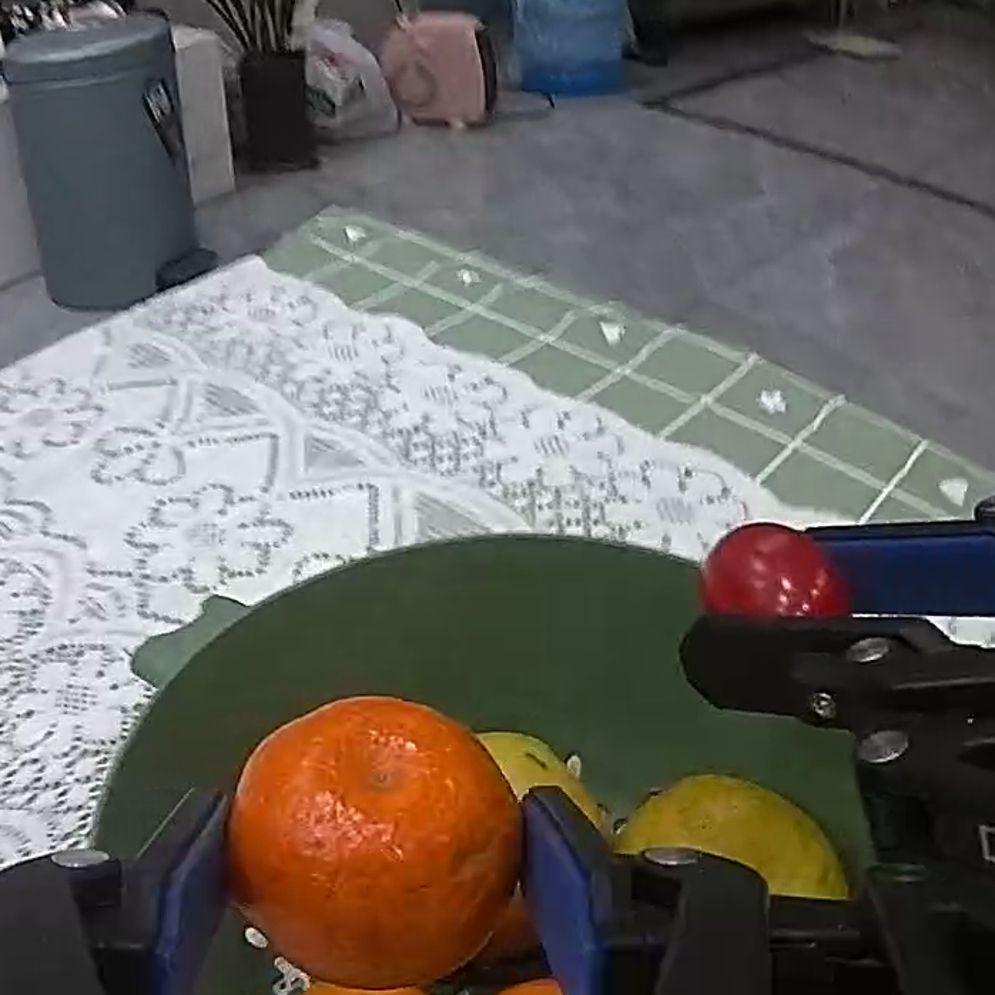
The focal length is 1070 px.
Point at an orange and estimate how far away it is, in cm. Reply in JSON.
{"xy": [377, 833], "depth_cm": 13.2}
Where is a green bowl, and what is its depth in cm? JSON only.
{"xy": [535, 633], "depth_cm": 30.0}
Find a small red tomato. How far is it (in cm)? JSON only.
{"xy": [764, 569], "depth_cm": 19.1}
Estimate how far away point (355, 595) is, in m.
0.285
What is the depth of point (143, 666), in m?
0.262
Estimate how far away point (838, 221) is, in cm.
169.3
